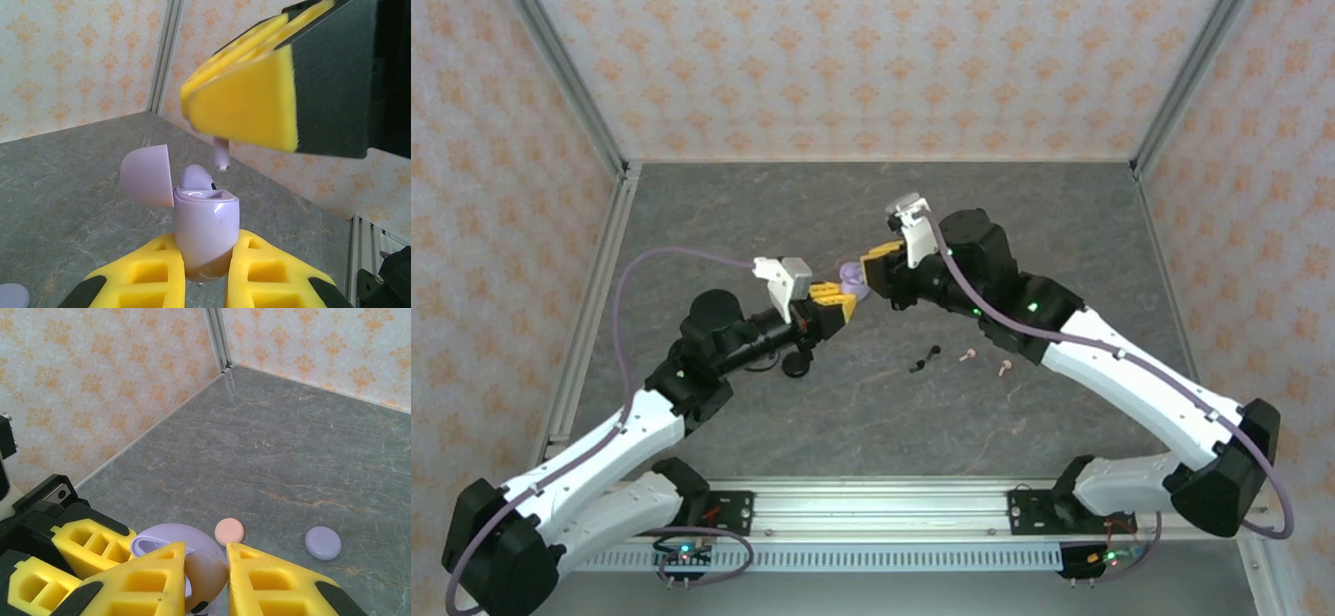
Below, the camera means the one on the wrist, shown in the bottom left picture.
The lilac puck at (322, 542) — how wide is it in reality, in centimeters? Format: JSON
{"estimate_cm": 4.9}
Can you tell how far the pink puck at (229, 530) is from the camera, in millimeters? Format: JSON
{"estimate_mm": 416}
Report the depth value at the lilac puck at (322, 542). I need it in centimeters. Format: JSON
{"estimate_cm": 36.4}
